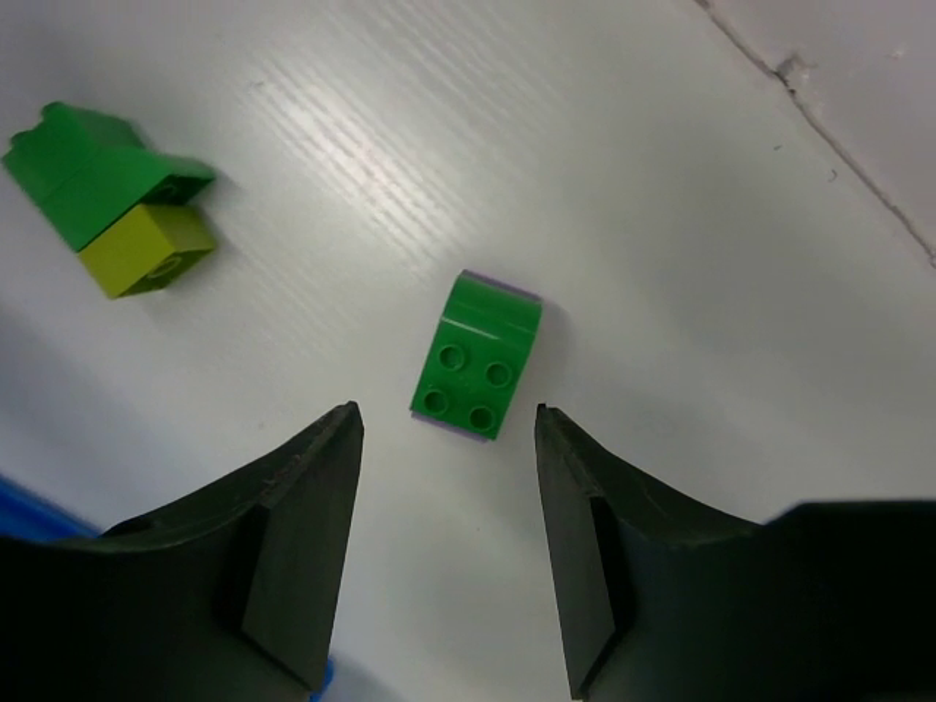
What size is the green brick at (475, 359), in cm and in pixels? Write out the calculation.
Real size ≈ 4.9 cm
Opposite edges: (451, 424), (502, 289)
Size in pixels = sqrt((502 - 451)^2 + (424 - 289)^2) = 144 px
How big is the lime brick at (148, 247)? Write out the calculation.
Real size ≈ 4.3 cm
Opposite edges: (100, 284), (197, 211)
Size in pixels = sqrt((197 - 100)^2 + (284 - 211)^2) = 121 px
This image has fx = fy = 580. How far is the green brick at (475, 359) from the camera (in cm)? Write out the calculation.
Distance = focal length * real size / size in pixels = 580 * 4.9 / 144 = 19.7 cm
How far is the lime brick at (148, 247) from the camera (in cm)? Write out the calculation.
Distance = focal length * real size / size in pixels = 580 * 4.3 / 121 = 20.6 cm
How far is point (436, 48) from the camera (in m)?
0.201
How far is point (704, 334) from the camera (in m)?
0.217
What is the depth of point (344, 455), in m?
0.134
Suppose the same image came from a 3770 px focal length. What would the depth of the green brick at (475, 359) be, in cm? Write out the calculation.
Distance = focal length * real size / size in pixels = 3770 * 4.9 / 144 = 128.3 cm
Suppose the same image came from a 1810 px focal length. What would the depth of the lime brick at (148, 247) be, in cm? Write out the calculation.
Distance = focal length * real size / size in pixels = 1810 * 4.3 / 121 = 64.3 cm
